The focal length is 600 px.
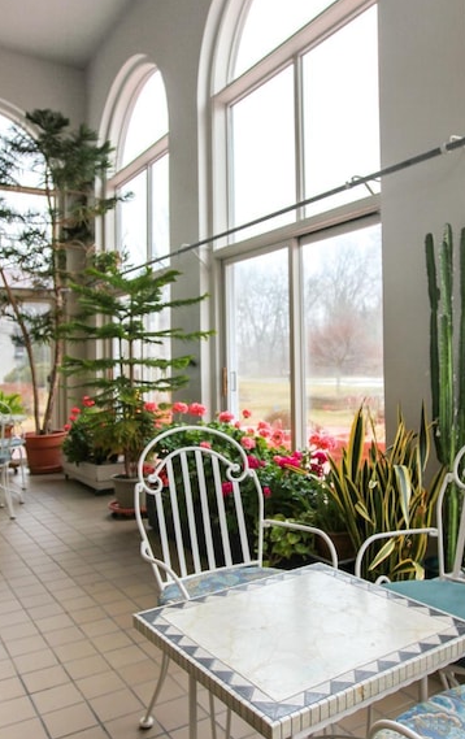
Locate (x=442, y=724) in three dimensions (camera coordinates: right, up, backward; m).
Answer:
(0.40, -0.67, -1.13)

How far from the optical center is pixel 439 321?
2.54m

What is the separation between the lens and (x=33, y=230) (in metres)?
6.40

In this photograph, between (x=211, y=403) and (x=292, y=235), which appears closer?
(x=292, y=235)

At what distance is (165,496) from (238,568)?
5.02 feet

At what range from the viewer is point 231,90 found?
4.63m

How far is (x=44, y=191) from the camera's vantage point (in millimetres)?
6649

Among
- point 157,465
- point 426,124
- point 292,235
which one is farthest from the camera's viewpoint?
point 292,235

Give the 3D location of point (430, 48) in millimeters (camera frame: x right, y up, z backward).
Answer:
(906, 1463, -2678)

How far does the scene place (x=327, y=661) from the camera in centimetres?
117

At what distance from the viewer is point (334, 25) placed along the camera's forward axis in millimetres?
3600

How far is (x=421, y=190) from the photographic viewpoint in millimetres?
2749

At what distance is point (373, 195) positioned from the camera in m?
3.16

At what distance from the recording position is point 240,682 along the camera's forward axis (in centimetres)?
111

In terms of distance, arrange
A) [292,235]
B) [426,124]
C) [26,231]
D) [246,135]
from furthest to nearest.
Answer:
1. [26,231]
2. [246,135]
3. [292,235]
4. [426,124]

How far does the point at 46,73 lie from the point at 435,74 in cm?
598

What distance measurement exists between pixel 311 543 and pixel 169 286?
314cm

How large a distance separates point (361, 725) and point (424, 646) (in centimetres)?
97

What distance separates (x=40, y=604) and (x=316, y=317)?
2.23 metres

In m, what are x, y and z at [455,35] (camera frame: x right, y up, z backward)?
(0.97, 1.45, -2.55)

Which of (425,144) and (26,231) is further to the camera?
(26,231)

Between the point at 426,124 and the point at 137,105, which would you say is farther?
the point at 137,105

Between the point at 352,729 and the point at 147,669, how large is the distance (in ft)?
2.71
